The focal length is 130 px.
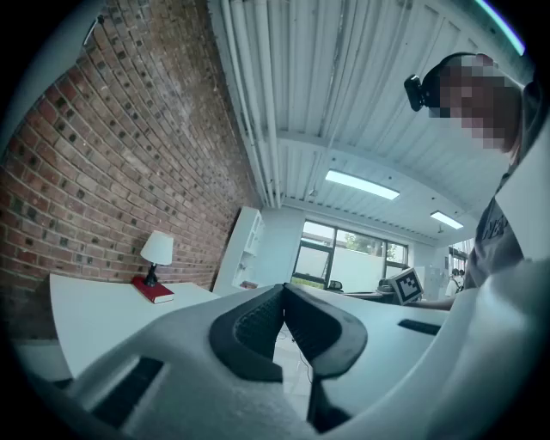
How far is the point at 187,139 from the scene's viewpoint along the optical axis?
778 mm

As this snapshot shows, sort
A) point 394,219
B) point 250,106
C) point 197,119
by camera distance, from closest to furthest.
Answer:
point 197,119 < point 250,106 < point 394,219

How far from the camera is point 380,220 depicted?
304.5 centimetres

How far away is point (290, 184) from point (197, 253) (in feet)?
7.61

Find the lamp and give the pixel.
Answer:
(156,253)

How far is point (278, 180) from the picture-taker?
2156 millimetres

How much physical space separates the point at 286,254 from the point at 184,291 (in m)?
2.34

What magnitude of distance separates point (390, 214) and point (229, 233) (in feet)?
11.98

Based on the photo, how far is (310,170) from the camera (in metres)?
2.29

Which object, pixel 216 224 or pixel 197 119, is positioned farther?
pixel 216 224

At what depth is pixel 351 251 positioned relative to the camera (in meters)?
3.24

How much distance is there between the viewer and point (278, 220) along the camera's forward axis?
329.3 cm

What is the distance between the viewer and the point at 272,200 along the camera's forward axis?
114.60 inches

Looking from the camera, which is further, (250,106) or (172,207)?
(250,106)

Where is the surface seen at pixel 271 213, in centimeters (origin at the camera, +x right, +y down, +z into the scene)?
(-16.0, -17.9, 336.1)

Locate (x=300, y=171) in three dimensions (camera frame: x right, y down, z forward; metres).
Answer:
(0.427, -0.946, 2.399)

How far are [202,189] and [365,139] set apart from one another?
6.727 ft

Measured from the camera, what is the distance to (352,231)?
341.8 centimetres
